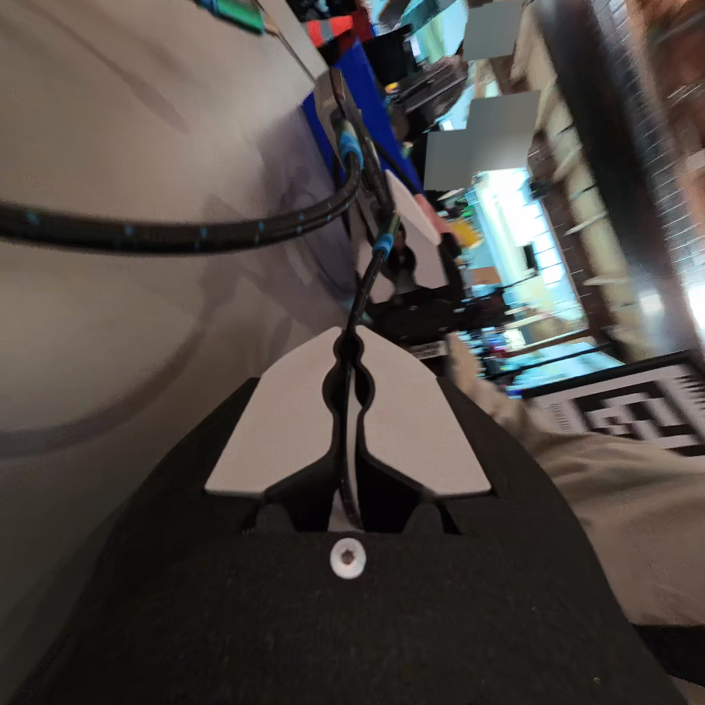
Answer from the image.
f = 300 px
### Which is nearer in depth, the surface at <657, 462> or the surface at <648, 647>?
the surface at <648, 647>

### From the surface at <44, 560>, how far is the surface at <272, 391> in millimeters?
74 millimeters

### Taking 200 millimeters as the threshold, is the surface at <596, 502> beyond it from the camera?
yep

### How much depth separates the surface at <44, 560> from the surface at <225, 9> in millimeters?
70 millimeters

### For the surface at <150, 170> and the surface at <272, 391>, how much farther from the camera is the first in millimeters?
64 millimeters

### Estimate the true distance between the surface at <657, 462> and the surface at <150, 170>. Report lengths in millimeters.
541 millimeters

